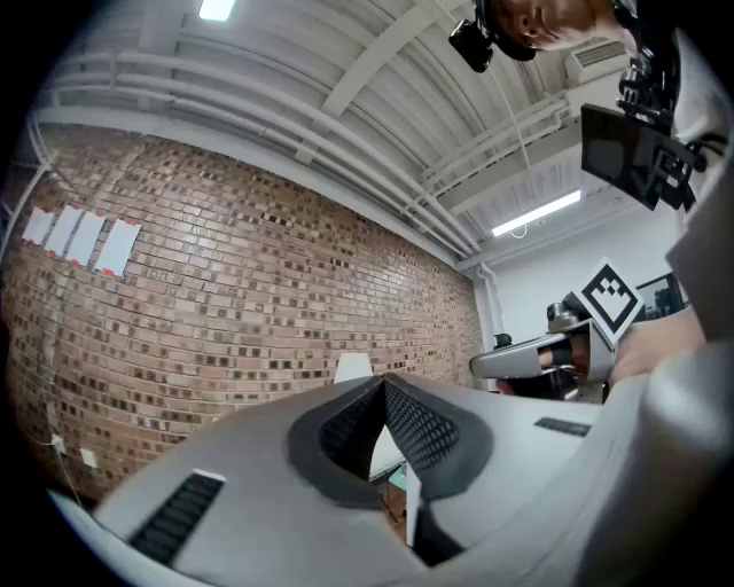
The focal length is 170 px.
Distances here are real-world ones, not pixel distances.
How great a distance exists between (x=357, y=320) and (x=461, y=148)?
1.831 meters

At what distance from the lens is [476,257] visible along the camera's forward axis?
2403 millimetres

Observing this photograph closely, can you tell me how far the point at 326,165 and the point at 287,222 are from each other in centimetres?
80.9

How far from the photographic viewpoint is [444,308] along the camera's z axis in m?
2.030

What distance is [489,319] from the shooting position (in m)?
2.659

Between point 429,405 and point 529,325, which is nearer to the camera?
point 429,405

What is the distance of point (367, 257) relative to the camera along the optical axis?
1.447m

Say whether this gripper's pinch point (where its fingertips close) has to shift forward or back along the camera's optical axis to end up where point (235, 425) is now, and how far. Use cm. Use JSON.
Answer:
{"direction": "back", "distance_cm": 6.4}

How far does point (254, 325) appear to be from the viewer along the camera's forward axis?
790mm

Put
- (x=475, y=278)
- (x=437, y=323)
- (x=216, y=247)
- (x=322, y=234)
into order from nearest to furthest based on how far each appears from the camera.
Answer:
(x=216, y=247), (x=322, y=234), (x=437, y=323), (x=475, y=278)

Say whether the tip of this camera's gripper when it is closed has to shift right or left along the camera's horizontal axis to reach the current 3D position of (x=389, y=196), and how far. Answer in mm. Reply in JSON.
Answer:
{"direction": "right", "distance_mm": 147}

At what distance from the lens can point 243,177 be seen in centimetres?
89.5

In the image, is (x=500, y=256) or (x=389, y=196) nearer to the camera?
(x=389, y=196)

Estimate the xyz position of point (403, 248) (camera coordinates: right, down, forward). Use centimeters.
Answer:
(31.2, -43.9, 182.6)

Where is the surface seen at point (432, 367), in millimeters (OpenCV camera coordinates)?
(588, 793, 1597)

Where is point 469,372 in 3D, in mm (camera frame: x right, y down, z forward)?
(1316, 1155, 2076)

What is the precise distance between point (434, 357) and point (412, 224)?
162.9cm

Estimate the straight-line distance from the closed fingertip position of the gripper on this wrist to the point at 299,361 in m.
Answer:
0.959

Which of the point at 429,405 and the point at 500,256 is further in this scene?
the point at 500,256

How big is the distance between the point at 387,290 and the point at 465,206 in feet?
4.604

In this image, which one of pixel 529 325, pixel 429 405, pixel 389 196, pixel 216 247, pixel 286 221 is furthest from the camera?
pixel 529 325

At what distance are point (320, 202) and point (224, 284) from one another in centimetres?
93.8

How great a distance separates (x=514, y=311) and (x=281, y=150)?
3507 mm

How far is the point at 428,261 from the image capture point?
2087 millimetres

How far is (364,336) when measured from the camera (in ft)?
3.973

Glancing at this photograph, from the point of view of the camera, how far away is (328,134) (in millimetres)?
1109

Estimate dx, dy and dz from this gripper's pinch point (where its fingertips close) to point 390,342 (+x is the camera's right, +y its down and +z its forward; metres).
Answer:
(0.122, 0.378, 1.239)
